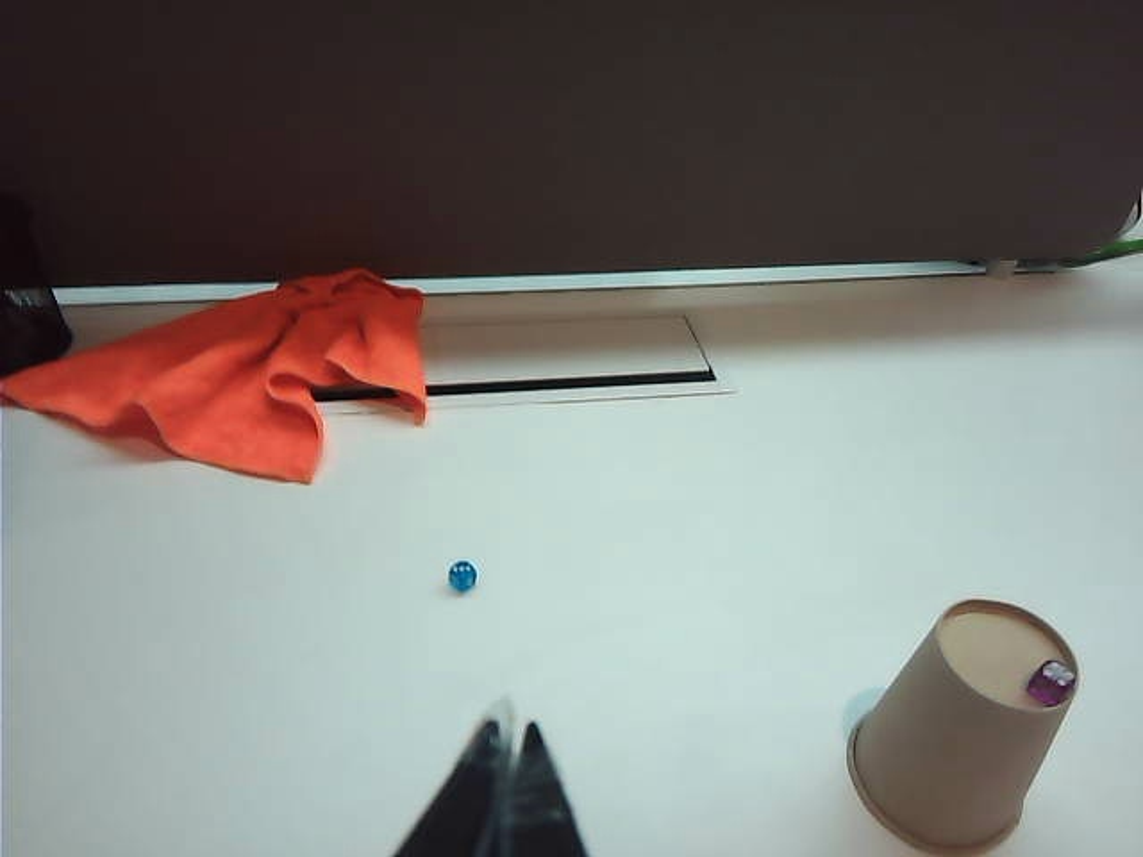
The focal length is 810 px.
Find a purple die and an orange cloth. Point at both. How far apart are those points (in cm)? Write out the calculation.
Purple die: at (1049, 686), depth ≈ 30.2 cm
Orange cloth: at (211, 384), depth ≈ 53.0 cm
Gap in the image plane ≈ 43.4 cm
Depth gap = 53.0 - 30.2 = 22.8 cm
Straight-line distance = √(gap in the image plane² + depth gap²) = √(43.4² + 22.8²) = 49.0 cm
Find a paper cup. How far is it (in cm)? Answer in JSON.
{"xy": [947, 754], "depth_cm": 32.0}
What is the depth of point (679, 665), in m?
0.411
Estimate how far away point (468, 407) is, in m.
0.560
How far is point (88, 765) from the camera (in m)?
0.353
